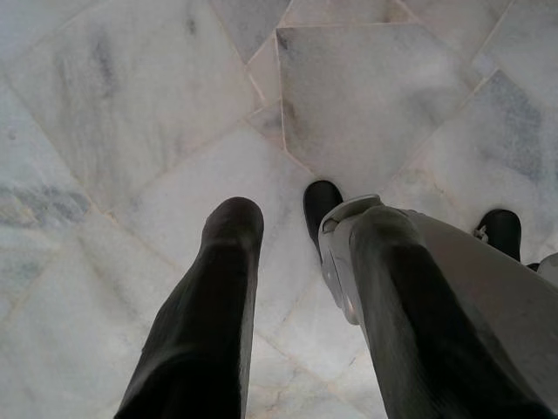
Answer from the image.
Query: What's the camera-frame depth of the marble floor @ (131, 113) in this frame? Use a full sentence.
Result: Along the camera's viewing axis, the marble floor @ (131, 113) is 0.625 m out.
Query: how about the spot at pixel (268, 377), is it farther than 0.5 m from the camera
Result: Yes
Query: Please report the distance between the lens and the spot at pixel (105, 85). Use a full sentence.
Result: In this image, the depth of the spot at pixel (105, 85) is roughly 0.623 m.
